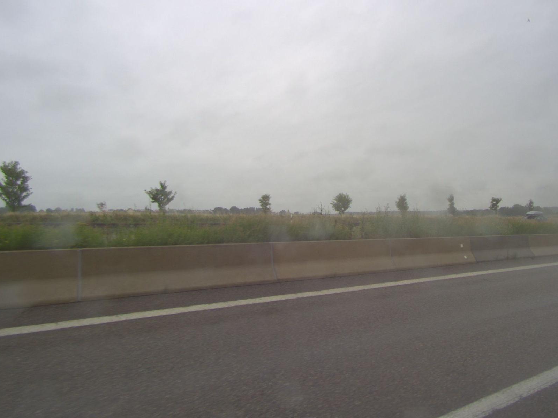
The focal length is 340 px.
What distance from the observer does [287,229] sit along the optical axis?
7.94 meters

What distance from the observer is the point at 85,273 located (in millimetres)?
5769

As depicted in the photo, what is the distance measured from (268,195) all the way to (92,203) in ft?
95.5

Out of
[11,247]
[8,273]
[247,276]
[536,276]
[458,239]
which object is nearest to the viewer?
[8,273]

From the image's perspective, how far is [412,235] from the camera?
9554mm

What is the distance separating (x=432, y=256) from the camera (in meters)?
9.62

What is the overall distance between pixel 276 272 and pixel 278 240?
684 millimetres

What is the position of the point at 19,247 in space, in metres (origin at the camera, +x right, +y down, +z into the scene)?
(-4.14, 0.59, 5.65)

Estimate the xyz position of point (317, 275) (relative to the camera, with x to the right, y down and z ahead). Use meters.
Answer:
(0.86, 1.43, 7.63)

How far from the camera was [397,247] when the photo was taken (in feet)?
30.1

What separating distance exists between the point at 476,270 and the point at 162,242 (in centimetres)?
768

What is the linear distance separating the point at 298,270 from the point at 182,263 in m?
2.47

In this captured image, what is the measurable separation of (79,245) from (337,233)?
557 centimetres

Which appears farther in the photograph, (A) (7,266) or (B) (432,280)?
(B) (432,280)

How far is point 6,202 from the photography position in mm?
25885

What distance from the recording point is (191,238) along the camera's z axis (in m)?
6.93

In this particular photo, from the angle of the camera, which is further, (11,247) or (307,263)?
(307,263)

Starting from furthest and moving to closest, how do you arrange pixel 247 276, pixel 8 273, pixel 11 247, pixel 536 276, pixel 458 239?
pixel 458 239 > pixel 536 276 > pixel 247 276 > pixel 11 247 > pixel 8 273

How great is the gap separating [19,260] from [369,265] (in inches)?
276

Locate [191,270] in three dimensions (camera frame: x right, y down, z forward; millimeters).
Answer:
(-1642, 1105, 6535)

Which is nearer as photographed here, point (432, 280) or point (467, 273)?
point (432, 280)

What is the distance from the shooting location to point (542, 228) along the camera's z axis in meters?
13.6

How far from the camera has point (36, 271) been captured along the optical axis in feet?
17.9
